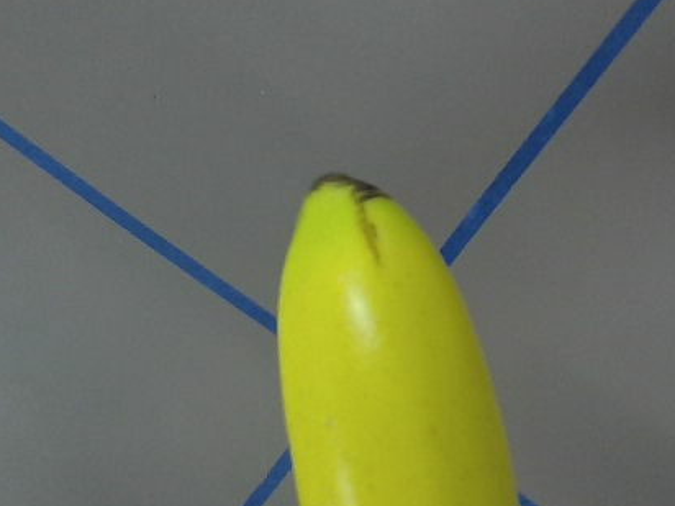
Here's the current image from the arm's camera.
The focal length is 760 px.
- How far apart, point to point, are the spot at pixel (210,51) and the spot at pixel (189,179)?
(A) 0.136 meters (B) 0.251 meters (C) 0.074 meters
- (C)
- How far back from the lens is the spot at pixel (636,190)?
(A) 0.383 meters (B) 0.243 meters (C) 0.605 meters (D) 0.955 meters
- (A)
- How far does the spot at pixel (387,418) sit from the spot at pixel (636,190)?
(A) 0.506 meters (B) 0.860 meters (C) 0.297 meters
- (C)
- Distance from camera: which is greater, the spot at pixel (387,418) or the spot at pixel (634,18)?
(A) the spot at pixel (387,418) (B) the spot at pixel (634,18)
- (B)
